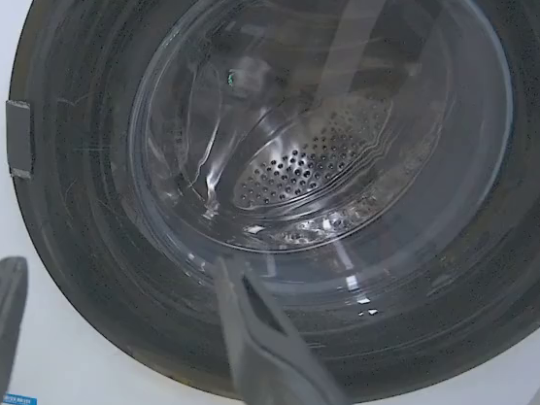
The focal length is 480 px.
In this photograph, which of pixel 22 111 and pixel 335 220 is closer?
pixel 22 111

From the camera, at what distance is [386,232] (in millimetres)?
507

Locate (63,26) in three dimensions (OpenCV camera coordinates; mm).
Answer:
(-146, -129, 328)

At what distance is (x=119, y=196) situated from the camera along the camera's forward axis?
0.42 m

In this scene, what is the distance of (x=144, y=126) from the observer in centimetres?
41.8

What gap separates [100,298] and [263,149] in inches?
8.18

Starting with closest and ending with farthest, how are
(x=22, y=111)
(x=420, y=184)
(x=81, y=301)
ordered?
1. (x=22, y=111)
2. (x=81, y=301)
3. (x=420, y=184)

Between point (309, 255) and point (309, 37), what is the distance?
0.21m

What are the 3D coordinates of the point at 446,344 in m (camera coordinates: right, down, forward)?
(0.154, 0.129, 0.475)

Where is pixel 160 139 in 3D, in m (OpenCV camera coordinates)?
(-0.099, -0.059, 0.435)

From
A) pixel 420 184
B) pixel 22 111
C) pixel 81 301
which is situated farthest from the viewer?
pixel 420 184

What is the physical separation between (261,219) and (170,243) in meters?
0.10

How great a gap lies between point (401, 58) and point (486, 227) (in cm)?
16.1

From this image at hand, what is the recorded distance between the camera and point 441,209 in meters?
0.49

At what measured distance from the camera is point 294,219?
0.50 meters

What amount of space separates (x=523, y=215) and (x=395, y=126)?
0.12m

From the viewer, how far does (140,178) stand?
435 millimetres

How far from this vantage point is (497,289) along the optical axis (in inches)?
18.15

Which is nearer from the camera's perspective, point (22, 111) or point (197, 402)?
point (22, 111)

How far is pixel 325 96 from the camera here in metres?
0.45

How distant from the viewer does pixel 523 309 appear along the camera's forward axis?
1.515 ft

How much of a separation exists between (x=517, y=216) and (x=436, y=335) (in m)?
0.12

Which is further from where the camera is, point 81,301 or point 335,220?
point 335,220
